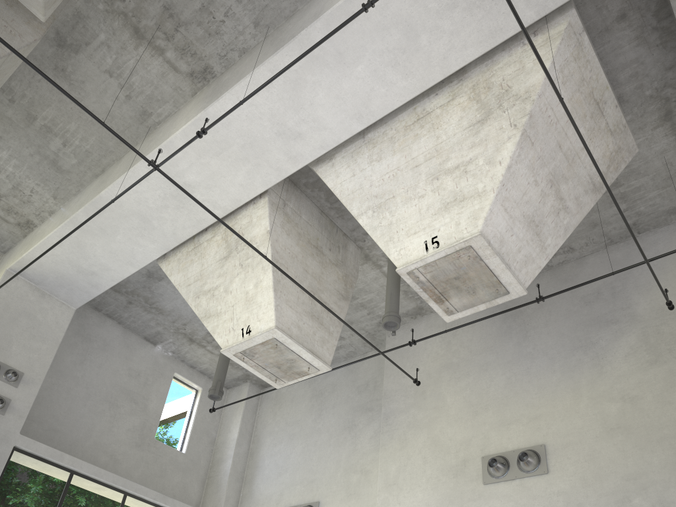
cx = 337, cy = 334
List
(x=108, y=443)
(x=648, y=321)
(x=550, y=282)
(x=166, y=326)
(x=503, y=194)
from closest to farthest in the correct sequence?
(x=503, y=194)
(x=648, y=321)
(x=550, y=282)
(x=108, y=443)
(x=166, y=326)

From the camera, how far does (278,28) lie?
7.26m

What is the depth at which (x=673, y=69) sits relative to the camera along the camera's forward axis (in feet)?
23.8

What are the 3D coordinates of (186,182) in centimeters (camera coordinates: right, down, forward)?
(-222, -222, 850)

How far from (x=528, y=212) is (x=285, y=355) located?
3762 millimetres

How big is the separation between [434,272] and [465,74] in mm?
2394

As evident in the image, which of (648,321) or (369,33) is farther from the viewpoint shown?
(648,321)

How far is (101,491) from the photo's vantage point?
27061 millimetres

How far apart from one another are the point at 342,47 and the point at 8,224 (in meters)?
7.44

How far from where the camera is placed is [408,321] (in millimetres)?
11924

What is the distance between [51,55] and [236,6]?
2.77 meters

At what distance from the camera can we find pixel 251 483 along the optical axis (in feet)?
43.3

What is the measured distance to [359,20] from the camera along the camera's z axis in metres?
6.39

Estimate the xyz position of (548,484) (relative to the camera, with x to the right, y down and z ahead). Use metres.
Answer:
(3.01, 2.16, 8.30)

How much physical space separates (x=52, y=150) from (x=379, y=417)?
750 centimetres

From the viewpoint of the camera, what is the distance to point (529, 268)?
22.6 ft

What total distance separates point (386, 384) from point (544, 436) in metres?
3.50

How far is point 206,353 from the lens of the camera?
13.7 metres

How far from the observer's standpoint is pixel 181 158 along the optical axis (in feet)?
26.7

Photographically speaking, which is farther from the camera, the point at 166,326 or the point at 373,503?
the point at 166,326

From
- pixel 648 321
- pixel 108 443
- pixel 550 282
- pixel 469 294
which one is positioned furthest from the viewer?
pixel 108 443

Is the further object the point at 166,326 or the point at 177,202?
the point at 166,326

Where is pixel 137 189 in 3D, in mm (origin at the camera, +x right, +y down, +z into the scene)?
(-3004, -2175, 8695)
